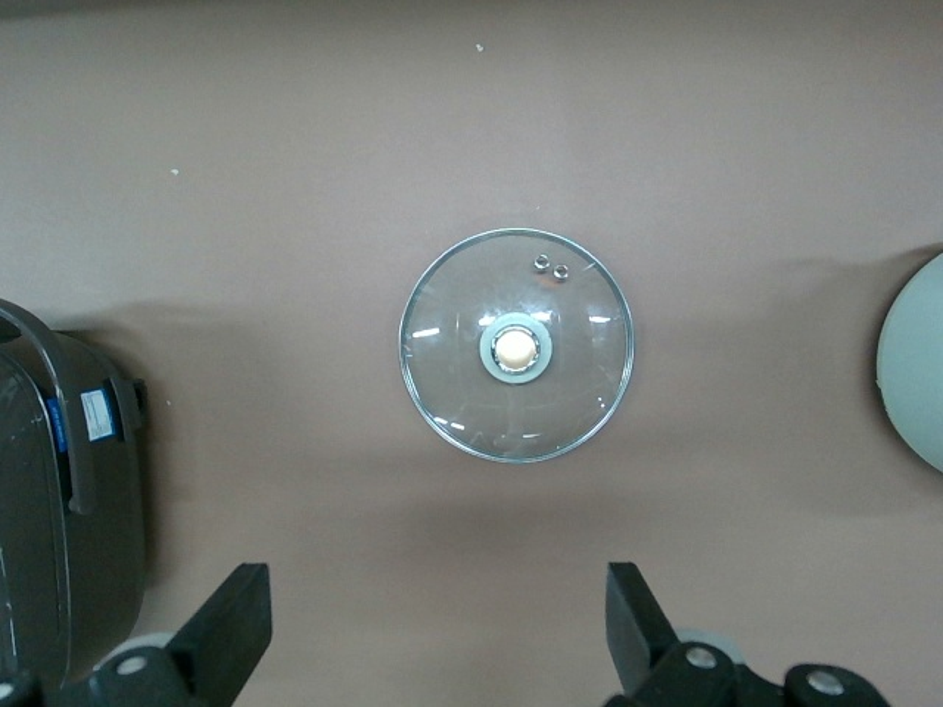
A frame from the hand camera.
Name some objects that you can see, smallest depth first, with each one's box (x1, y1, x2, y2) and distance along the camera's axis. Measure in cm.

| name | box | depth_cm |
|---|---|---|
| black case with handle | [0, 300, 146, 686] | 47.5 |
| glass pot lid | [399, 228, 634, 462] | 54.0 |
| light teal round object | [479, 312, 553, 384] | 55.3 |

